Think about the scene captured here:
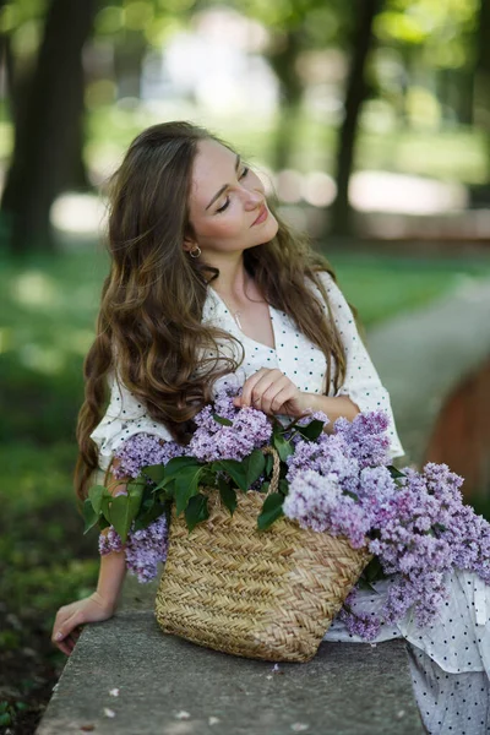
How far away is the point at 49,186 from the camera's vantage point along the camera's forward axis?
74.8 ft

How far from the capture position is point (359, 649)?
15.0 feet

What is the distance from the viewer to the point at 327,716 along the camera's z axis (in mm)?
3873

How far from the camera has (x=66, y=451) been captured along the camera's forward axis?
10.7 metres

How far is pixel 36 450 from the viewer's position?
10.8 metres

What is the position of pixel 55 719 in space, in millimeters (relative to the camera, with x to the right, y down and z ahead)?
(-379, 705, 3928)

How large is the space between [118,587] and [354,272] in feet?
57.0

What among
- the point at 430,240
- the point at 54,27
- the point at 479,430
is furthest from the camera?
the point at 430,240

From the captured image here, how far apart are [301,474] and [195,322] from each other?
93cm

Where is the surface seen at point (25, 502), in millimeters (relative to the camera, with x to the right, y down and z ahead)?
(-1006, 619, 8970)

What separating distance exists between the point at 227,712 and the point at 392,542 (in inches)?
22.4

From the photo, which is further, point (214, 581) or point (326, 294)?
point (326, 294)

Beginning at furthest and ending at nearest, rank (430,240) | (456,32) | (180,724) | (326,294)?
(456,32) > (430,240) > (326,294) > (180,724)

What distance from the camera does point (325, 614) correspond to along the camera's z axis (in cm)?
427

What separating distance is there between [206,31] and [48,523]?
68.4 m

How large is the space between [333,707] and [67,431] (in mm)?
7309

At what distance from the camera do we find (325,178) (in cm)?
4893

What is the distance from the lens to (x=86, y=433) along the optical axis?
17.6 ft

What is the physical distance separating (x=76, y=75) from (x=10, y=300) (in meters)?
5.14

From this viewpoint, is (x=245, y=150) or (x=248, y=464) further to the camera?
(x=245, y=150)

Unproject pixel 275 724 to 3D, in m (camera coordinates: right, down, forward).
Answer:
(0.06, 0.70, 3.84)

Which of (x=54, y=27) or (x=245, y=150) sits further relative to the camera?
(x=54, y=27)

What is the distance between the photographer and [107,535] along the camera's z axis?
16.0 ft
